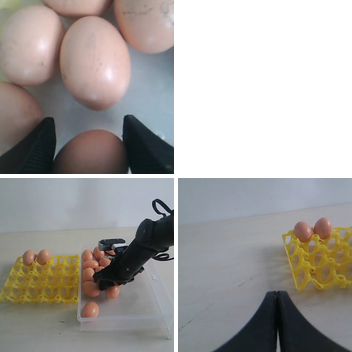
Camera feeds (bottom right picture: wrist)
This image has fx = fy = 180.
[request] Which one is more in the foreground, point (310,306) or the table at (214,268)? Reply in plain English.
[reply] In the depth comparison of point (310,306) and the table at (214,268), the closer one is point (310,306).
[request] What is the distance between the camera and point (238,260) (mm)? Reply in plain English.
[reply] Point (238,260) appears at a camera distance of 450 mm.
[request] which is deeper point (242,241) or point (314,318)
Reply in plain English.
[reply] In this photo, of point (242,241) and point (314,318), the more distant one is point (242,241).
[request] depth from camera for point (179,229)
In mm, please. Reply in plain English.
[reply] The scene depth at point (179,229) is 624 mm.
